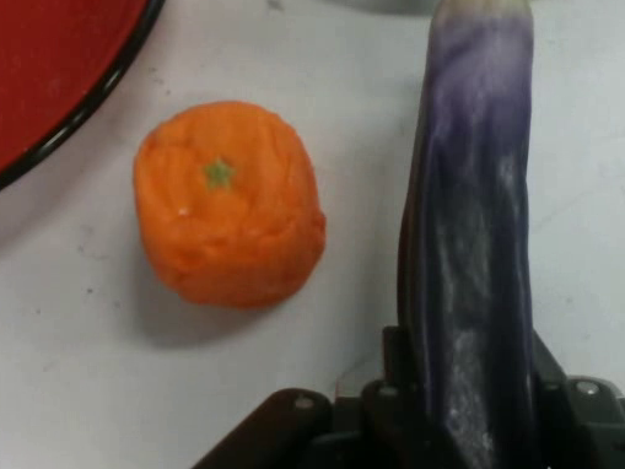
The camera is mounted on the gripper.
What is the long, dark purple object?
An eggplant

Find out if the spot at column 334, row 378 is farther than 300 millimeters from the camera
no

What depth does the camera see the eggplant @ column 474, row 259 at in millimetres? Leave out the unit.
163

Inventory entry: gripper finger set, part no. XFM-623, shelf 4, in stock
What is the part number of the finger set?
The part number is XFM-623.

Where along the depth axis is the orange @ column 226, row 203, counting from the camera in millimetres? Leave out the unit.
205

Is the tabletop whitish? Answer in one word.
Yes

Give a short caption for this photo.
Gripper over an eggplant beside an orange

